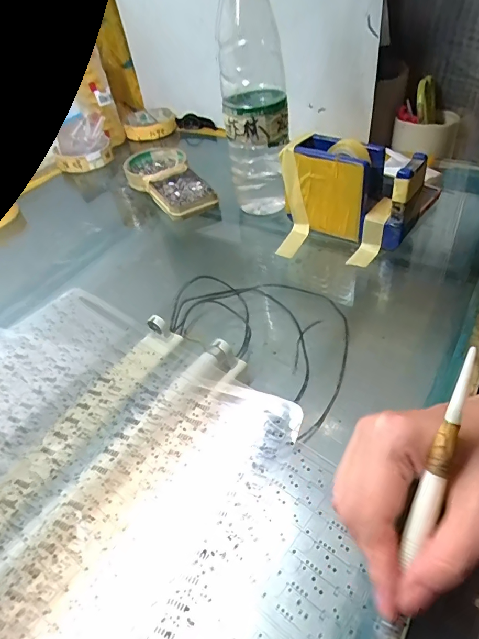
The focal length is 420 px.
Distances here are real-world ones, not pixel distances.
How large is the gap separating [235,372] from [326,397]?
117mm

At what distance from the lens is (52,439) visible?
0.300m

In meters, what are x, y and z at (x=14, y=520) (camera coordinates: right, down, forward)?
(-0.136, 0.123, 0.260)

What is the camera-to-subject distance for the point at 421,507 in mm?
182

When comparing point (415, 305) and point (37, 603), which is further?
point (415, 305)

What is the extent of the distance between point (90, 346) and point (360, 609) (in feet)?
0.911

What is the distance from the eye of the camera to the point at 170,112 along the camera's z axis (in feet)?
2.490

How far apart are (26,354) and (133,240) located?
0.467 metres

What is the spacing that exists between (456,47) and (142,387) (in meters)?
0.604

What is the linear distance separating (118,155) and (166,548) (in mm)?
650

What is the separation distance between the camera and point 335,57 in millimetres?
531

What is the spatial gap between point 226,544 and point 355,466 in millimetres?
88

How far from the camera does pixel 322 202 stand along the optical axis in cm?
42.2

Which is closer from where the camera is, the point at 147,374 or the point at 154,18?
the point at 147,374

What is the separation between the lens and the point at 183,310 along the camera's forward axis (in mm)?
609

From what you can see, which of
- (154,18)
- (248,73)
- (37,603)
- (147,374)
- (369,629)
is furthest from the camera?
(154,18)

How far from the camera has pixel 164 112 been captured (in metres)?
0.761

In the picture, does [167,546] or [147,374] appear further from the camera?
[147,374]

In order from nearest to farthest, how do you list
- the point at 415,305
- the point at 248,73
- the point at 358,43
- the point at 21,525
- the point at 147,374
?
the point at 21,525
the point at 147,374
the point at 248,73
the point at 358,43
the point at 415,305

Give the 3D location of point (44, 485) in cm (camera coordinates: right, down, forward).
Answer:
(-12.5, 10.8, 27.4)

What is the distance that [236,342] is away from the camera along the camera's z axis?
1.915 ft

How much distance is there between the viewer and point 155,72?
0.720m

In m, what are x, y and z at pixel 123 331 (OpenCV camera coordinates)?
(-0.099, 0.011, 0.370)
